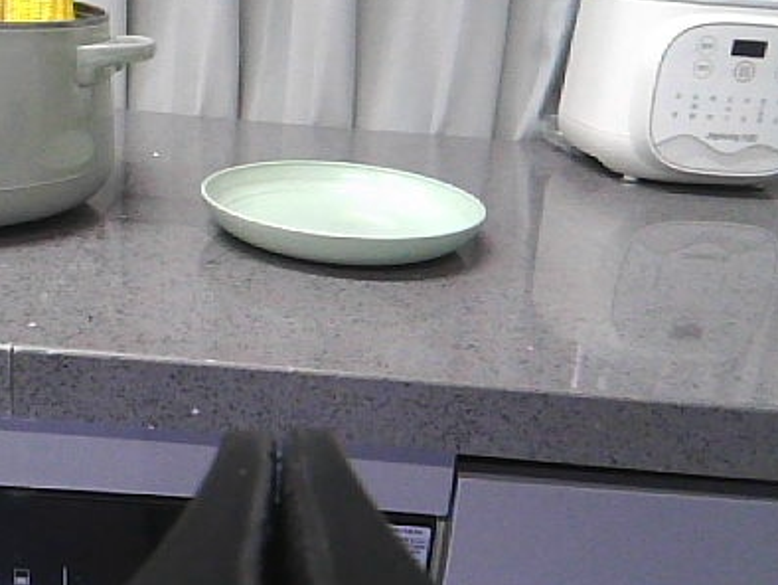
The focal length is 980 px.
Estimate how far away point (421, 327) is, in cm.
54.8
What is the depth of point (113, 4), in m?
1.053
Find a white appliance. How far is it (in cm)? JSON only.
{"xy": [692, 82], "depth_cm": 86.0}
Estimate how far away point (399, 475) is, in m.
0.518
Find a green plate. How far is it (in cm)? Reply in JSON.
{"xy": [318, 210], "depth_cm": 73.1}
